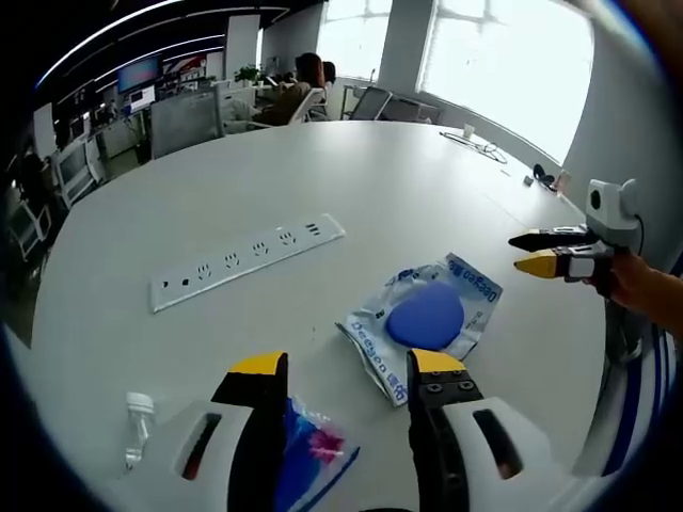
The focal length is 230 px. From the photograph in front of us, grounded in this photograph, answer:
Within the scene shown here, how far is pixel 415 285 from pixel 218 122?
141.4 cm

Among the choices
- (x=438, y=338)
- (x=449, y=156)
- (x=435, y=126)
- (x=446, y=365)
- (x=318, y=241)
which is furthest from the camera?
(x=435, y=126)

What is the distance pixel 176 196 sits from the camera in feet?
1.181

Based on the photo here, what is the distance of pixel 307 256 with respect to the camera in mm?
301

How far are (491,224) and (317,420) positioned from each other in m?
0.506

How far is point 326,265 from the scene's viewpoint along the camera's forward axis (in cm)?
29.5

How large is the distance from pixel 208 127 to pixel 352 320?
4.611 feet

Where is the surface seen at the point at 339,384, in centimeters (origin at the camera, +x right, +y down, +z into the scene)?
(-0.8, 12.6, 19.2)

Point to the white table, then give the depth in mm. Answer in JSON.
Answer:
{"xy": [351, 181], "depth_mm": 458}

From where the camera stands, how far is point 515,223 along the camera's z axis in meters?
0.475

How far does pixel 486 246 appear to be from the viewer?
376 millimetres

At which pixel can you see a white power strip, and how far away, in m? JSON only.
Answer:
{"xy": [251, 261], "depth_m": 0.280}

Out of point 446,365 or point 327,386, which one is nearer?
point 446,365

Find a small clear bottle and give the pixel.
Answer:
[138,418]

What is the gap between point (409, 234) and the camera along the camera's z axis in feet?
1.196

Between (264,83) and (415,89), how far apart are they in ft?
6.567

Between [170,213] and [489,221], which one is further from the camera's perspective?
[489,221]

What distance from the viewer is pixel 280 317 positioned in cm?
23.3

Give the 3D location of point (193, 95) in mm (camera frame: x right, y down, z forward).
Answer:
(-904, -934, 828)

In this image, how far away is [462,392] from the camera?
68 mm
